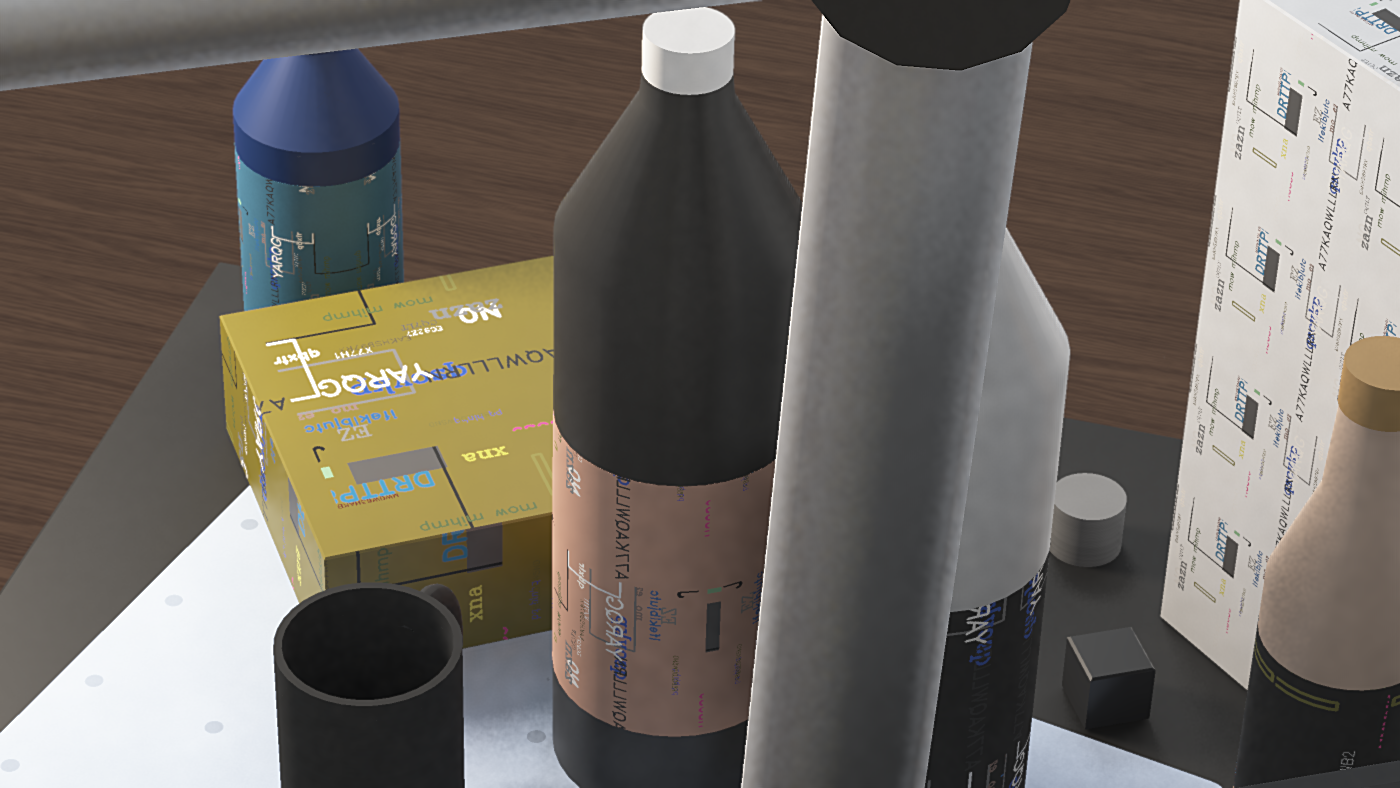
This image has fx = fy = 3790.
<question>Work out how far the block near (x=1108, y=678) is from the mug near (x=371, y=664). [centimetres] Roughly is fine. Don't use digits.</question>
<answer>twenty-eight centimetres</answer>
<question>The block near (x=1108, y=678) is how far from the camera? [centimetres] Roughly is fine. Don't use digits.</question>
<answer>one hundred forty-two centimetres</answer>
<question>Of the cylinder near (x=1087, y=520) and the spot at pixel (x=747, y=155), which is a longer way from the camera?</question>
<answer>the cylinder near (x=1087, y=520)</answer>
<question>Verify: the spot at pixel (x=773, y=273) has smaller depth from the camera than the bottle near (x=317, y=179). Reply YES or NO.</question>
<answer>YES</answer>
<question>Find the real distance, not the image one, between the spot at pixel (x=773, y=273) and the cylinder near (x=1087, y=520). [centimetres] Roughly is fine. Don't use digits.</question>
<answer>twenty-nine centimetres</answer>
